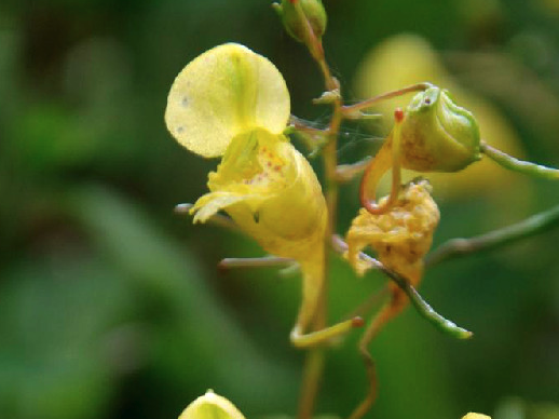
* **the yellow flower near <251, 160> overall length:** 2.9 cm
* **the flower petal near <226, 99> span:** 1.2 cm
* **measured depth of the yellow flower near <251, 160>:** 16.8 cm
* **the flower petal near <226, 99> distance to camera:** 16.4 cm
